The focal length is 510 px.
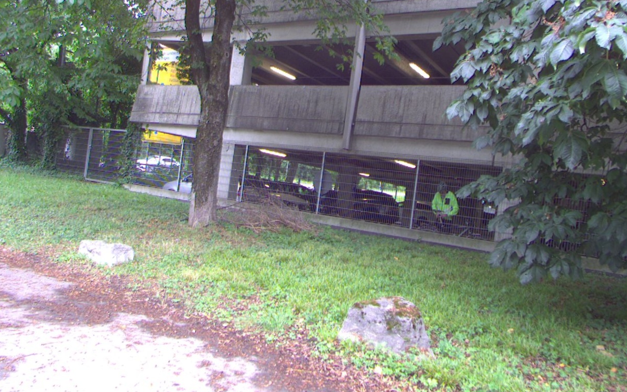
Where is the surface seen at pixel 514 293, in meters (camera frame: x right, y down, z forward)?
(2.45, 1.15, 6.30)

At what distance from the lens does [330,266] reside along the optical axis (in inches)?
273

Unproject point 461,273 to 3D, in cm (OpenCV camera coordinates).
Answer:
(212, 106, 737)

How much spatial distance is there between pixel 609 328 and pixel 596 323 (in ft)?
0.40

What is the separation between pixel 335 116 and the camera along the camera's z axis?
12.8 meters

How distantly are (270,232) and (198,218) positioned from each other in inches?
50.0

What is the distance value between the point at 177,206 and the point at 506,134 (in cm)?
982

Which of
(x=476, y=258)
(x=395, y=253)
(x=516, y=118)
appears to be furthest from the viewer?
(x=476, y=258)

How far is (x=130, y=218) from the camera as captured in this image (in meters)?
9.88

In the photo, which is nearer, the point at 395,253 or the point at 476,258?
the point at 395,253

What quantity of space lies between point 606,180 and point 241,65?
11509 millimetres

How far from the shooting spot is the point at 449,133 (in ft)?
36.8

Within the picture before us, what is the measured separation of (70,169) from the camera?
22.1 meters

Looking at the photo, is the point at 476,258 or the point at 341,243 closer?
the point at 341,243

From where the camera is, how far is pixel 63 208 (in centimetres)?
1009

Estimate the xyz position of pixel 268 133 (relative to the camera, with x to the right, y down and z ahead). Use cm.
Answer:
(-124, -166, 1406)

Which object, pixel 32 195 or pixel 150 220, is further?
pixel 32 195

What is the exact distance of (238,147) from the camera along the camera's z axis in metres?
14.8

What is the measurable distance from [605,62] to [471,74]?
1.58 metres

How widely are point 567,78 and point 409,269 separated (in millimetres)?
4122

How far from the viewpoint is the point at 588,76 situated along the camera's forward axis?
3327 millimetres

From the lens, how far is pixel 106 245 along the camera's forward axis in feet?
21.0

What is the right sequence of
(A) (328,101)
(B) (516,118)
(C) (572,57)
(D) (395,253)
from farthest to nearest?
1. (A) (328,101)
2. (D) (395,253)
3. (B) (516,118)
4. (C) (572,57)
